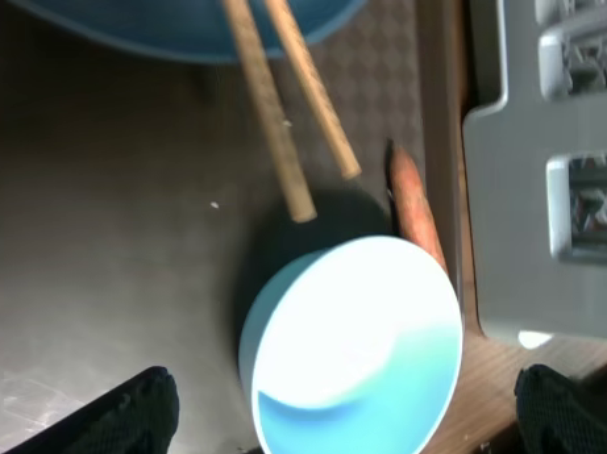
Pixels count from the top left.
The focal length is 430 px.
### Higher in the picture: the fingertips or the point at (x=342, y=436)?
The fingertips are higher in the picture.

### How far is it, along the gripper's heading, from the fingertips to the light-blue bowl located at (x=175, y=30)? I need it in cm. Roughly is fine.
The light-blue bowl located at (x=175, y=30) is 12 cm ahead.

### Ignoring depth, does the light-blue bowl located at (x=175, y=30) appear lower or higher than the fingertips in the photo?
The light-blue bowl located at (x=175, y=30) is higher in the photo.

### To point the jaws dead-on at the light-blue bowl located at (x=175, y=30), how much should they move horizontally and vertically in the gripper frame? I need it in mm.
The in-plane displacement from the gripper axis to the light-blue bowl located at (x=175, y=30) amounts to 69 mm to the left and 72 mm up.

